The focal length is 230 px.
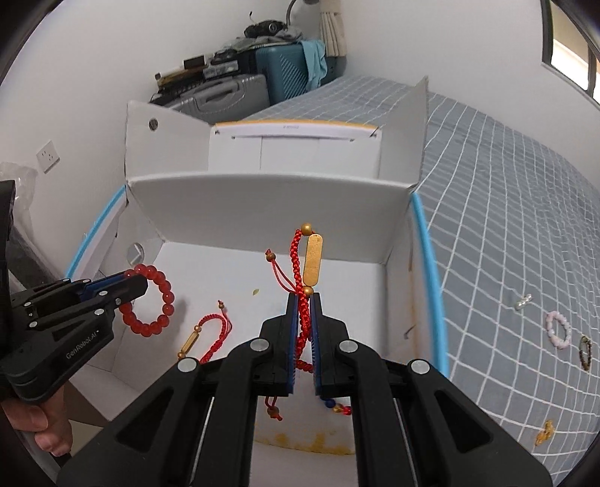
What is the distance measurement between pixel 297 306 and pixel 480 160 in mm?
704

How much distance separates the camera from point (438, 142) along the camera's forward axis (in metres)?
0.559

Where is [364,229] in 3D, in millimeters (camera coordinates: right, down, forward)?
(60, -15, 237)

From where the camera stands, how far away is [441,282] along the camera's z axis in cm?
25.7

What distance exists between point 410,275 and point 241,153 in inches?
15.23

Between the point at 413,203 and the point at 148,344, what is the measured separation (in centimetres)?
32.9

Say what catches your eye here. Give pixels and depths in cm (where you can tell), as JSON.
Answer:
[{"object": "box", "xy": [270, 210], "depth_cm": 23.6}, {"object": "gold bar", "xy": [313, 259], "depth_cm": 12.7}, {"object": "grey checked bed", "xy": [506, 232]}, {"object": "red bead bracelet", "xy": [161, 300]}, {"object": "pink bead bracelet", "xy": [559, 330]}, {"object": "dark bracelet", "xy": [585, 352]}]

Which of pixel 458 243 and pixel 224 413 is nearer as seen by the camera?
pixel 224 413

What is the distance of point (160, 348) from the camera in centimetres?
21.3

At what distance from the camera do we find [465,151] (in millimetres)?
531

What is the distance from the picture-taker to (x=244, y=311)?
245 millimetres

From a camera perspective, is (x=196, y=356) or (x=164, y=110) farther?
(x=164, y=110)

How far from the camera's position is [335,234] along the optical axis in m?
0.250

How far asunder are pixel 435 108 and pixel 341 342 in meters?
0.970

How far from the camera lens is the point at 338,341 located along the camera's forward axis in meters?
0.081

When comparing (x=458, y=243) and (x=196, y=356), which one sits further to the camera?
(x=458, y=243)

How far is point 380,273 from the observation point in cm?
27.0

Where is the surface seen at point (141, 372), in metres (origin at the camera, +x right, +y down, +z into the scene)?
(-0.198, 0.154, 0.191)
